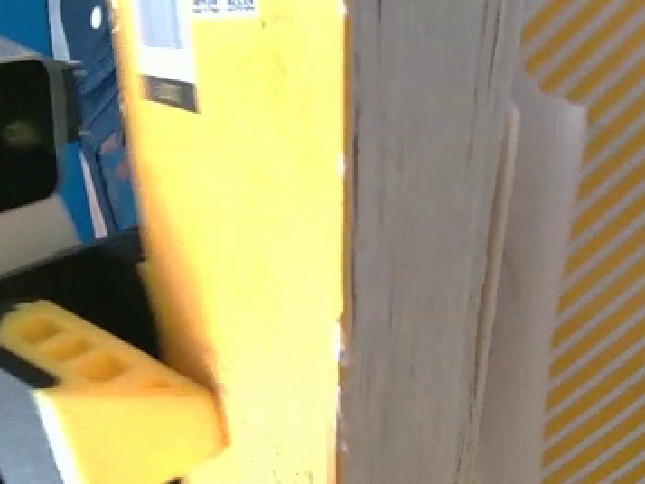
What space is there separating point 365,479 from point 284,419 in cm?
3.1

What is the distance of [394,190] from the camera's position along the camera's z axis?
65 millimetres

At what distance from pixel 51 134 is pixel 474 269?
0.165 metres

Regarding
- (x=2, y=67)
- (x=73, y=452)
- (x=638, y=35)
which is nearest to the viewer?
(x=638, y=35)

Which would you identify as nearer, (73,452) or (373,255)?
(373,255)

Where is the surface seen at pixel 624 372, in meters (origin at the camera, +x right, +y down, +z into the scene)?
(0.056, 0.024, 0.126)

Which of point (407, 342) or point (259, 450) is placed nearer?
point (407, 342)

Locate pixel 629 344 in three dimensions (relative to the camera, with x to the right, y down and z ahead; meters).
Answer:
(0.057, 0.019, 0.126)

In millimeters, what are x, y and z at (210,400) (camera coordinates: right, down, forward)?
(-24, 34, 153)

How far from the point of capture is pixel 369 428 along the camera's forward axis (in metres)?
0.068

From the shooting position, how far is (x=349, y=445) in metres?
0.067

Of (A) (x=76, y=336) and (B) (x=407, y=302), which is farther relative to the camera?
(A) (x=76, y=336)

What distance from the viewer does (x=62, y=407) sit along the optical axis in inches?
5.90

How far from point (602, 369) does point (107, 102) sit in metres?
0.403

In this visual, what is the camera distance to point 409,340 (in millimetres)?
70

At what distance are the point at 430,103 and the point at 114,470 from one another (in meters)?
0.122

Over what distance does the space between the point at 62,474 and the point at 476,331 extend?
11.8 centimetres

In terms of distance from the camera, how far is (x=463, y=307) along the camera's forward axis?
7.3 centimetres

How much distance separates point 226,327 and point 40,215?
106 millimetres

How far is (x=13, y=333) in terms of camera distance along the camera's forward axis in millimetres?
175

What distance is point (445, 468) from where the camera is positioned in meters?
0.075

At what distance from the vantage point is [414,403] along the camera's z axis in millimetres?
71

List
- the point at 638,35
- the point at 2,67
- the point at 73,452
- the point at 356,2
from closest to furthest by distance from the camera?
the point at 356,2 → the point at 638,35 → the point at 73,452 → the point at 2,67
